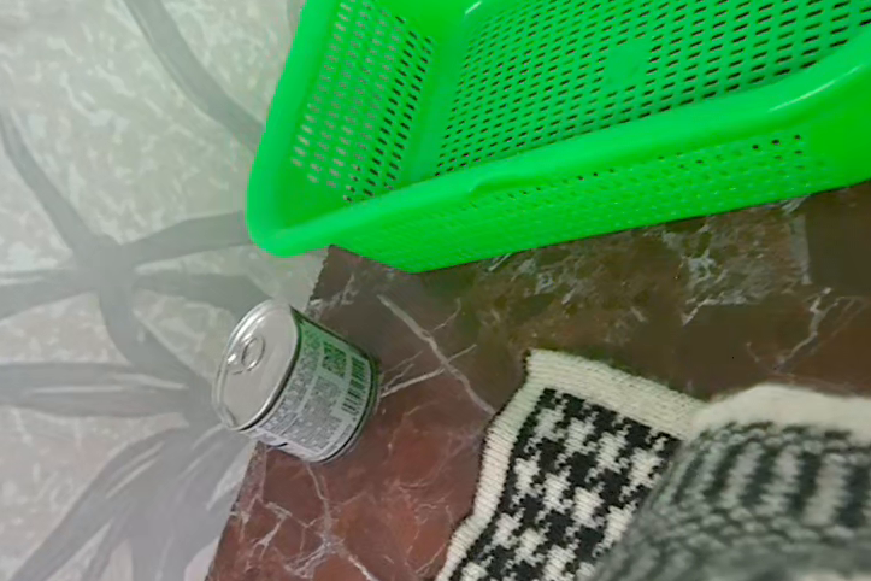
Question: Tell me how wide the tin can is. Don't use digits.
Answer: Nine centimetres

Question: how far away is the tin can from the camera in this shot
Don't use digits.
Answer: Forty-four centimetres

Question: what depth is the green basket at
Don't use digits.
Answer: Forty-five centimetres

